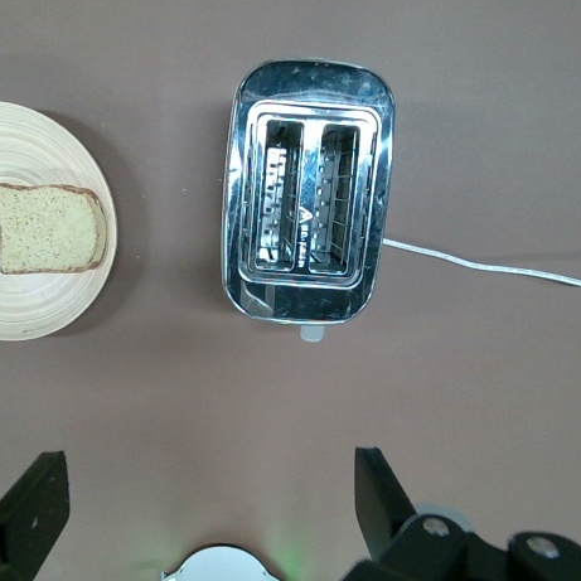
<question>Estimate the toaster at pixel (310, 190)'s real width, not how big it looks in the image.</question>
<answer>approximately 155 mm</answer>
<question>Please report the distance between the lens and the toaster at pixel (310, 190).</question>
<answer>approximately 461 mm</answer>
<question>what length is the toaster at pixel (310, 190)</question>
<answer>approximately 245 mm</answer>
